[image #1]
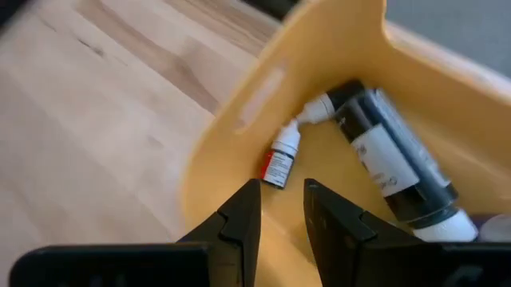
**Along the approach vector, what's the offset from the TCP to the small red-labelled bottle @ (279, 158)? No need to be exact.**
about 57 millimeters

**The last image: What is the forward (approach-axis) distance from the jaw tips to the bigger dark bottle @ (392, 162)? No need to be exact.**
about 32 millimeters

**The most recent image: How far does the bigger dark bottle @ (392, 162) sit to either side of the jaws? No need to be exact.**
right 62 millimeters

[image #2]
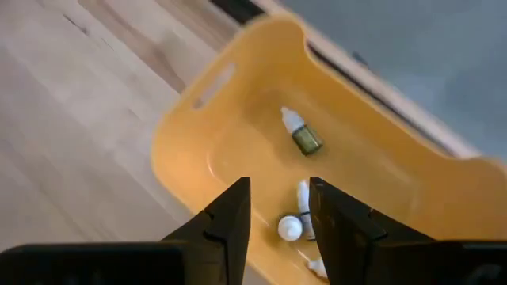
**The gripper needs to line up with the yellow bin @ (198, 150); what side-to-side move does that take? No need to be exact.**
left 62 millimeters

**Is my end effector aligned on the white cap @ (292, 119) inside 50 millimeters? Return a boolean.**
true

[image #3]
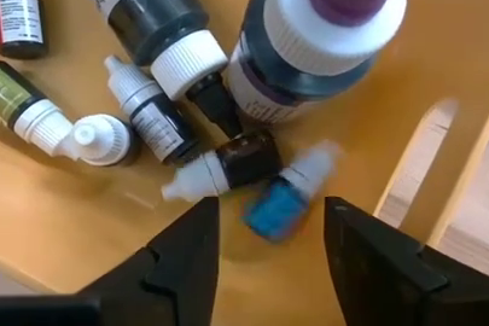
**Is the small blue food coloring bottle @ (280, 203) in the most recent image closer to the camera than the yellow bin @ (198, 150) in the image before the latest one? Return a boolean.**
true

